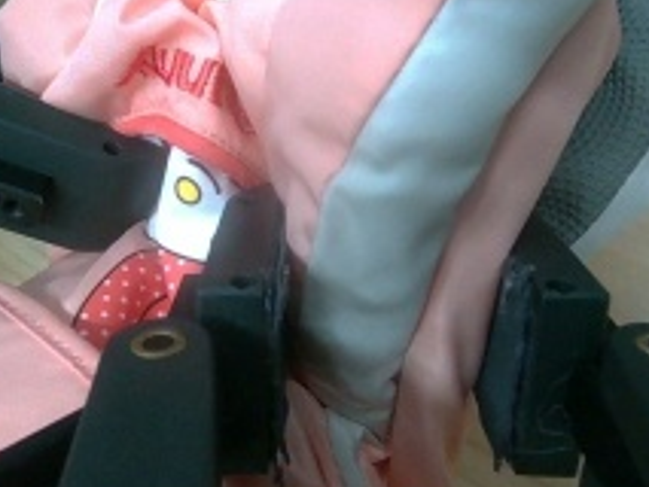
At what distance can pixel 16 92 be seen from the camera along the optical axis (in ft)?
0.278

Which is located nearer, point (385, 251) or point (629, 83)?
point (385, 251)

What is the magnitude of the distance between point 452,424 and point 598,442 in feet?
0.067

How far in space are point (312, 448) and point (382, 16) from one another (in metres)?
0.054

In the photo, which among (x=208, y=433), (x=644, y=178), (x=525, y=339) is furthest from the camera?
(x=644, y=178)

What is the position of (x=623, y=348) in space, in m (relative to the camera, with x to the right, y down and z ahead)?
(0.031, 0.011, 0.070)

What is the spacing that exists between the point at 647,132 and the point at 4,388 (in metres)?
0.092

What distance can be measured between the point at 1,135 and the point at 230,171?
2.9 centimetres

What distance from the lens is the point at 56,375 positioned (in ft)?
0.251

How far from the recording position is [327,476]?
0.086m

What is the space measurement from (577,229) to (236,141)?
5.4 cm

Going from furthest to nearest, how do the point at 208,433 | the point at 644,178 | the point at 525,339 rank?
the point at 644,178 > the point at 525,339 > the point at 208,433

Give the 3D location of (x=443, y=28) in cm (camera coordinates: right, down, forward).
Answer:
(1.1, -2.1, 6.3)

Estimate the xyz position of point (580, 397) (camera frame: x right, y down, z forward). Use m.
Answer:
(0.029, 0.018, 0.078)

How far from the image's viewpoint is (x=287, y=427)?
8.5cm

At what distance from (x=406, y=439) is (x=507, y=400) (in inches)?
0.59

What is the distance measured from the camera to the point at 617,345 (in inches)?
2.78

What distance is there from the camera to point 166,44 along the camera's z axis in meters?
0.083

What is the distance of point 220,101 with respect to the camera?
84 mm

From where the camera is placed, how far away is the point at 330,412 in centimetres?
8.9

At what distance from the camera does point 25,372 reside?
0.076 metres

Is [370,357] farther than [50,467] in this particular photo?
Yes

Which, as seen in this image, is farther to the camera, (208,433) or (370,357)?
(370,357)
